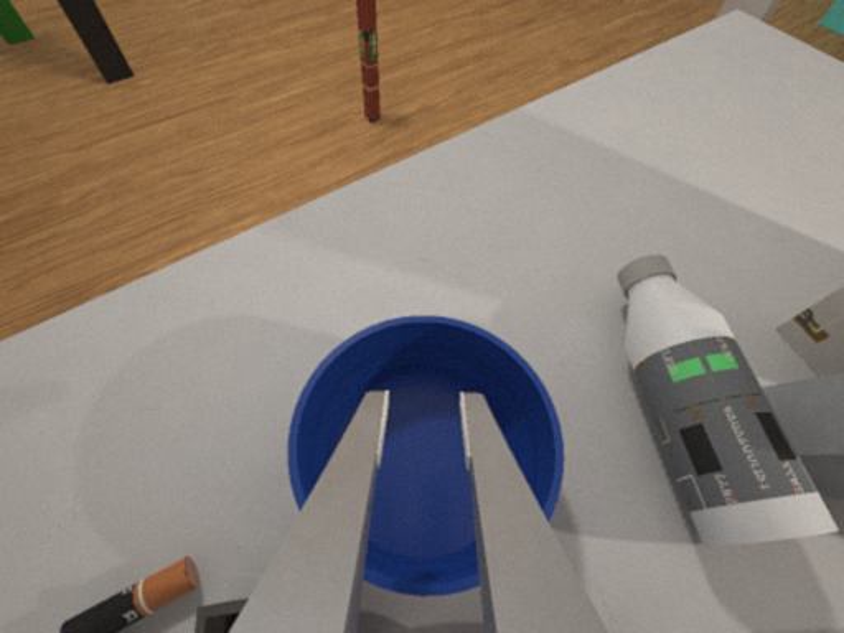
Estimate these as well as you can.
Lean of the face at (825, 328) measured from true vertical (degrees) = 0
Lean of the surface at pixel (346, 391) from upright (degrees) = 19
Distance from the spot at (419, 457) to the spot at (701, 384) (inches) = 5.6
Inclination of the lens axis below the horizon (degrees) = 60
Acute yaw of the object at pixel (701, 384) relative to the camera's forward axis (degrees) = 12
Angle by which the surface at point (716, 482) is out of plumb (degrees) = 32
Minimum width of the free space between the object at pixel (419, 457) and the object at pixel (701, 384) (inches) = 2.6
